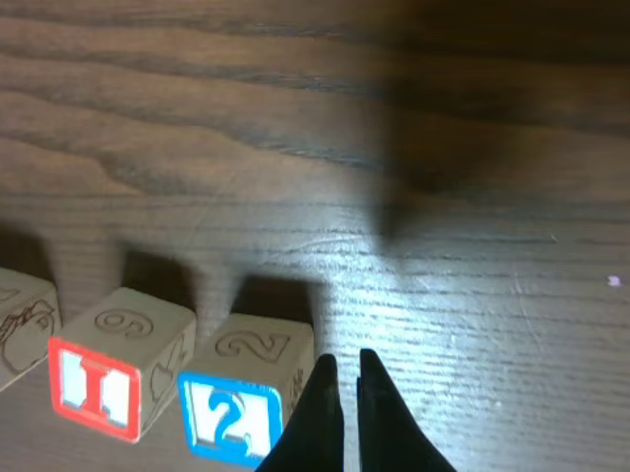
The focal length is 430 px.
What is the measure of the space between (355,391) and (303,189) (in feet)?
0.226

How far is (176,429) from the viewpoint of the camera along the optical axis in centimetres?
17.0

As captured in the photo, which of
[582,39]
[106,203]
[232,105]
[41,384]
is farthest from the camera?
[41,384]

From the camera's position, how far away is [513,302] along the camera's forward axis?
113mm

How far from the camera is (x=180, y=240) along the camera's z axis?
5.38 inches

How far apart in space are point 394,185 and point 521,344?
0.058 meters

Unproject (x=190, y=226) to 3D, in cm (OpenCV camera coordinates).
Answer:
(-3.8, -0.3, 13.4)

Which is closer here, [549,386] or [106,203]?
[549,386]

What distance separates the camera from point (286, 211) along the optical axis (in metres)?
0.123

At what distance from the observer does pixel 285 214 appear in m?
0.123

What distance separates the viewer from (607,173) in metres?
0.096

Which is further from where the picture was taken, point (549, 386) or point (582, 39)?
point (549, 386)

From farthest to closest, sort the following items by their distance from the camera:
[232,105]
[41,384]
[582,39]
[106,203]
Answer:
[41,384], [106,203], [232,105], [582,39]

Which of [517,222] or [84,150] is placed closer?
[517,222]

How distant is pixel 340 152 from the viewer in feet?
0.368

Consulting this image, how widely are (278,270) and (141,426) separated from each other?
0.061 meters

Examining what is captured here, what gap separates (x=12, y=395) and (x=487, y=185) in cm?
21.1

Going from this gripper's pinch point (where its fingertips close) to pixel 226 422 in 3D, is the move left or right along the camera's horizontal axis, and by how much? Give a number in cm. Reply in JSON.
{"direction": "left", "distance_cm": 2.9}

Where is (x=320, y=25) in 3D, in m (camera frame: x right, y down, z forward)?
(0.002, -0.051, 0.103)

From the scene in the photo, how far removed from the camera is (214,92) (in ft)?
0.381

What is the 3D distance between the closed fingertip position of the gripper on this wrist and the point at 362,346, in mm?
39

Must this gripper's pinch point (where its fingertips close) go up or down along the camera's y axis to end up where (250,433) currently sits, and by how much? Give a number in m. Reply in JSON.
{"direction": "down", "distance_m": 0.018}

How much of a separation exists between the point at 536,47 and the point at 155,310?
13.1 cm

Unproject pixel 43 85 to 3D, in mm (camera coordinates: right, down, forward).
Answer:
(-81, -45, 130)

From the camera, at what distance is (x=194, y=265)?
0.138 meters

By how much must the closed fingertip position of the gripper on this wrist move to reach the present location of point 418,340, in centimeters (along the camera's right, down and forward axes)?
(2.6, -0.3, 3.1)

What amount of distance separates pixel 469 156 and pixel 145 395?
11.1 centimetres
